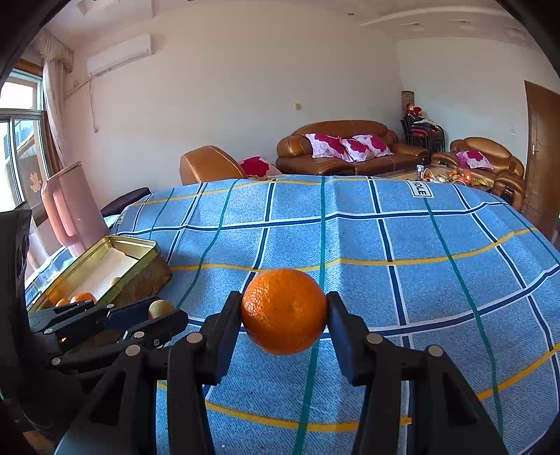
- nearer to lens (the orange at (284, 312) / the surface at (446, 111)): orange at (284, 312)
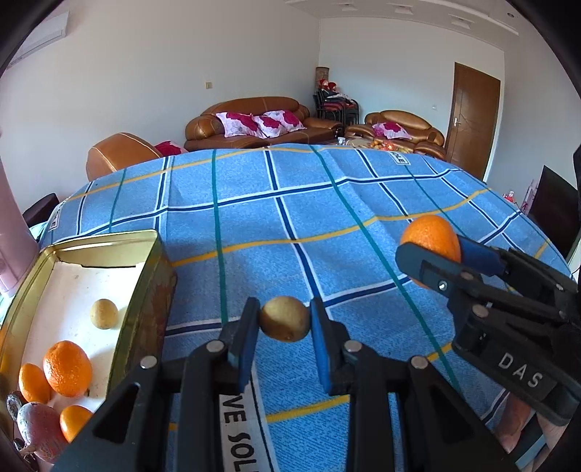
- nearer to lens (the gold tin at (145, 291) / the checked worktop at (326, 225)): gold tin
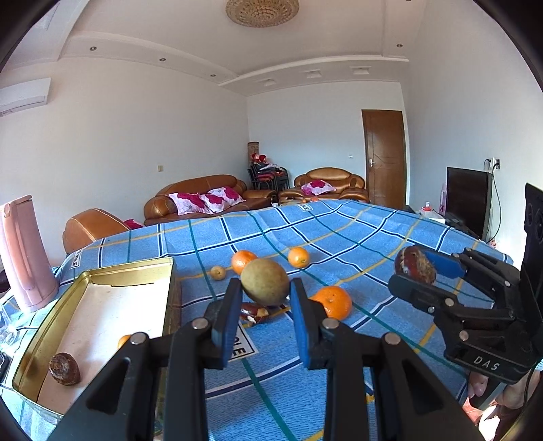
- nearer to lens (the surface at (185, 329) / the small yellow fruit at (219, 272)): surface at (185, 329)
